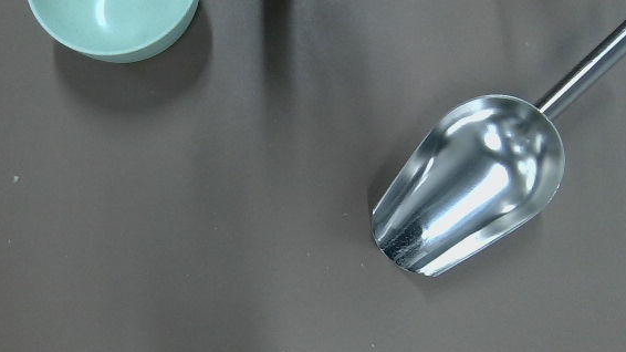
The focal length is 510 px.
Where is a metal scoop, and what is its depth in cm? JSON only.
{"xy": [487, 168], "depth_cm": 38.3}
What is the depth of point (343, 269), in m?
0.405
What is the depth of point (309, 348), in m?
0.402
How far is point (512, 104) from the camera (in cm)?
37.2
